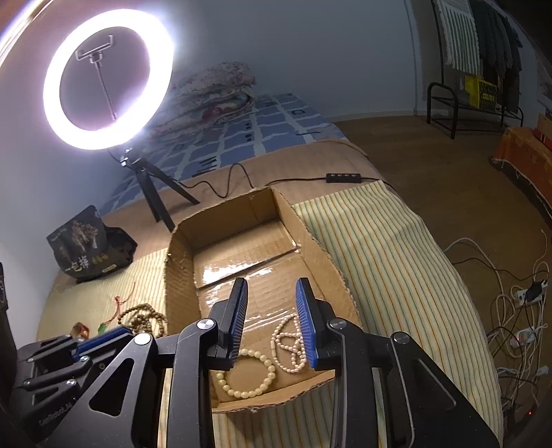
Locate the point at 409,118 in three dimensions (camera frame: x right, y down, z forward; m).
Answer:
(1.178, -0.953, 1.353)

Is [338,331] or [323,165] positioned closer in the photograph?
[338,331]

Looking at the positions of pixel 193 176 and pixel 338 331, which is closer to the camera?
pixel 338 331

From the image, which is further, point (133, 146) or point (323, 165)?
point (323, 165)

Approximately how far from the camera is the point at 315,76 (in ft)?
4.024

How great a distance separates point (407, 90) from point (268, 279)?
196.7cm

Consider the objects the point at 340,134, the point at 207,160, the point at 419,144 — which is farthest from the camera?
the point at 419,144

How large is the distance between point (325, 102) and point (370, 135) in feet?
1.482

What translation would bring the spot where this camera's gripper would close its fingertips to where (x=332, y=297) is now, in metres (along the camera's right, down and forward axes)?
(0.062, 0.034, 0.078)

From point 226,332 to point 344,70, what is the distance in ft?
5.740

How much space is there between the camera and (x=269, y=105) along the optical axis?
107.0 cm

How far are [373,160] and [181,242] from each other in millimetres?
1059

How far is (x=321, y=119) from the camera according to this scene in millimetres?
714

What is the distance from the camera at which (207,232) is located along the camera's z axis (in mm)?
324

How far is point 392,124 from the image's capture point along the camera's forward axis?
129.8 centimetres

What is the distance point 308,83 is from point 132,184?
4.355 ft

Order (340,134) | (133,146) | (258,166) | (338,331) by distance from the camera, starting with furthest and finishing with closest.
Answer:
1. (340,134)
2. (258,166)
3. (133,146)
4. (338,331)

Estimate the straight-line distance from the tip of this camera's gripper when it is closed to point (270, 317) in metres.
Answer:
0.121

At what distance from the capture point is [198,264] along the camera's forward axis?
0.312 meters

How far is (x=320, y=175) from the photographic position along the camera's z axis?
16.44 inches

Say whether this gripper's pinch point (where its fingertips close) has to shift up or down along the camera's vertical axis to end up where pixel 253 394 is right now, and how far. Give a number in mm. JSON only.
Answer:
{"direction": "down", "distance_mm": 128}

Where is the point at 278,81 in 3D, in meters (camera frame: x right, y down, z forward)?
(0.050, -1.053, 1.245)

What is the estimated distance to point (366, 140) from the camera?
1.189 metres

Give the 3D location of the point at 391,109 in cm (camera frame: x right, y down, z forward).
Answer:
(102.4, -102.8, 138.6)

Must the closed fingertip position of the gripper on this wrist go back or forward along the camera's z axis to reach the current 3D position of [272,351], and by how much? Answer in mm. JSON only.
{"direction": "forward", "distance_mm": 68}

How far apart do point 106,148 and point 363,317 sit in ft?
1.539

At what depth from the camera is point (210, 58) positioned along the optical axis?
3.464ft
